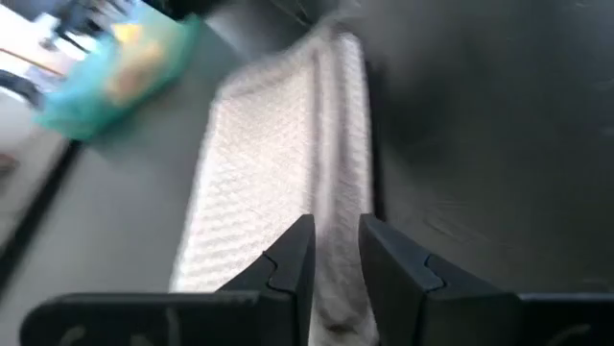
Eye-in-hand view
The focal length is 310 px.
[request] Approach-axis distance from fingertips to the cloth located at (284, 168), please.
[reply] 6.9 centimetres in the pointing direction.
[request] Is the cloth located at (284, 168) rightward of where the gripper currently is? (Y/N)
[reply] N
